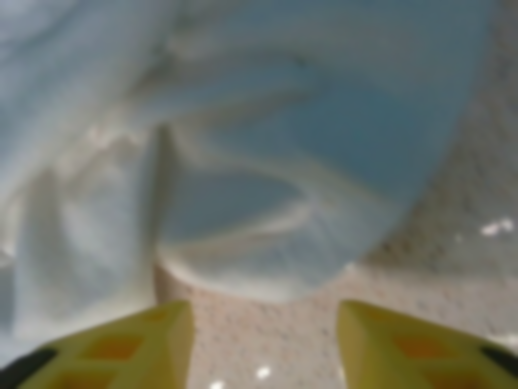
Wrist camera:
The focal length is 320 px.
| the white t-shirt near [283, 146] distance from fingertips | 50 millimeters. |
